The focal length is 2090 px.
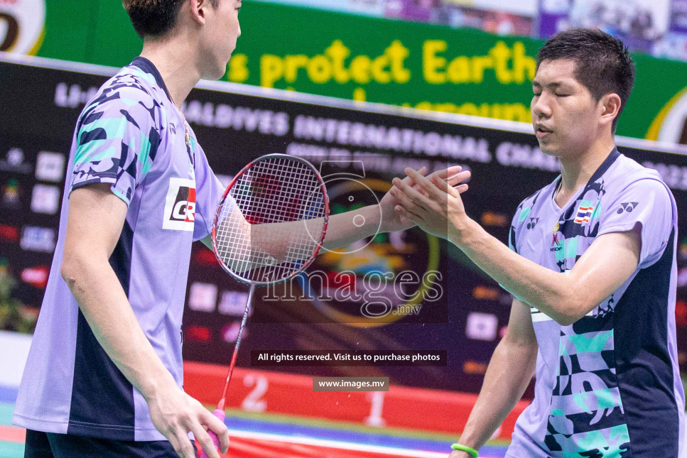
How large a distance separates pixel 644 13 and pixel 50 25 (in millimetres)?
6310

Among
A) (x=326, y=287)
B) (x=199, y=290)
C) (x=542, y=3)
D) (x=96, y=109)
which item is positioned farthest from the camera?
(x=542, y=3)

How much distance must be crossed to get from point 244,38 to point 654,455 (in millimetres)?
16502

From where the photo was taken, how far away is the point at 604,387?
4559 mm

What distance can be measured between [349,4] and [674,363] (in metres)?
17.4

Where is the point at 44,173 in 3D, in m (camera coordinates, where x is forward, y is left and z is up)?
(18.40, 2.63, 0.49)

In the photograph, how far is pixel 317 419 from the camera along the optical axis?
64.9ft

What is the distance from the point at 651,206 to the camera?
443 centimetres

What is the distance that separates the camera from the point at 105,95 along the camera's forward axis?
3.77m

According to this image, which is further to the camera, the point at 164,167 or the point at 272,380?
the point at 272,380

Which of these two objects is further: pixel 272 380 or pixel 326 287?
pixel 272 380

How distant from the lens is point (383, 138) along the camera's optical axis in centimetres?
1833

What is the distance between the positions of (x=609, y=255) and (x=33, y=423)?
126 centimetres

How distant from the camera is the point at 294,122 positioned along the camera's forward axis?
1812 cm

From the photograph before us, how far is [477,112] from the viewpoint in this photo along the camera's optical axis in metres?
21.4

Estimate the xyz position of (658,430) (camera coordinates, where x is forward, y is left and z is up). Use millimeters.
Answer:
(4513, -682, -437)

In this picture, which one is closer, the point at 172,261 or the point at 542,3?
the point at 172,261

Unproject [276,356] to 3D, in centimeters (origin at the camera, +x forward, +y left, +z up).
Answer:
(447, 14, -27)

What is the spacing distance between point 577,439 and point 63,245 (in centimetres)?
142

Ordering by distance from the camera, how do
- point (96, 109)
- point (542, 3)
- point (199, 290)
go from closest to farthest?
point (96, 109) → point (199, 290) → point (542, 3)

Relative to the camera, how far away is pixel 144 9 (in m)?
4.07

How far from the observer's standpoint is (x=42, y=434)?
158 inches

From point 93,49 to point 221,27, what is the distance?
16979 millimetres
